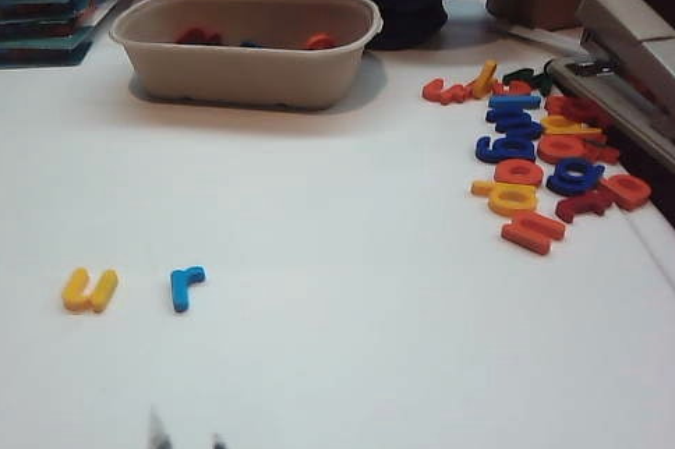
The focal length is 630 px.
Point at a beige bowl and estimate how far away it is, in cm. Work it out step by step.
Pixel: (243, 49)
Edges: (117, 42), (362, 53)
Apparent size = √((362 - 117)² + (53 - 42)²) = 245 px
Actual size ≈ 16.4 cm
Distance = focal length · actual size / apparent size = 630 · 16.4 / 245 = 42.2 cm
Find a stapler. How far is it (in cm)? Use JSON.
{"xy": [631, 49], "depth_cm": 37.5}
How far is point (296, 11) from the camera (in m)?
0.490
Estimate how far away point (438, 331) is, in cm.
27.1
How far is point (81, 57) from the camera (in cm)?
54.1
